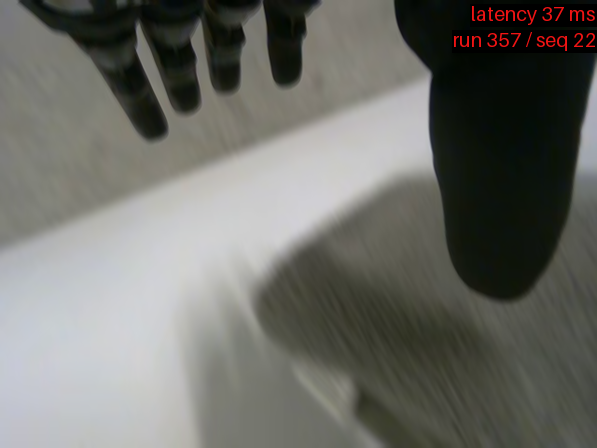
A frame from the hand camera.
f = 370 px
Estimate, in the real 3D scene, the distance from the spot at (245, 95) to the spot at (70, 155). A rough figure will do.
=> about 0.31m
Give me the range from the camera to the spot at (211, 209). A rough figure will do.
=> about 0.48m
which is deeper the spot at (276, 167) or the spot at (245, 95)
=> the spot at (245, 95)
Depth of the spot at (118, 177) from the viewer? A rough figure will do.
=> about 0.64m
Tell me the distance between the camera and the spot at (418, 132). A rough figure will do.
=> about 0.50m
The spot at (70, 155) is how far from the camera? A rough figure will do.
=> about 0.60m
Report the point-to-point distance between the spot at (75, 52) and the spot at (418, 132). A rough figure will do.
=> about 0.53m
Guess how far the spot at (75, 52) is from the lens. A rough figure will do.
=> about 0.55m
